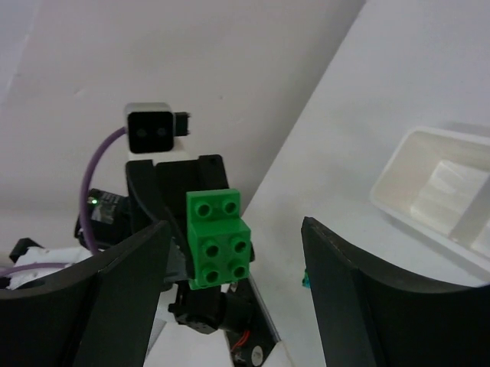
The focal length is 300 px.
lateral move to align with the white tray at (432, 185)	22.0 centimeters to the right
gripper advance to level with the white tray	13.9 centimeters
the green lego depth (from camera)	16.1 centimeters
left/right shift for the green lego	1.0 centimeters to the left
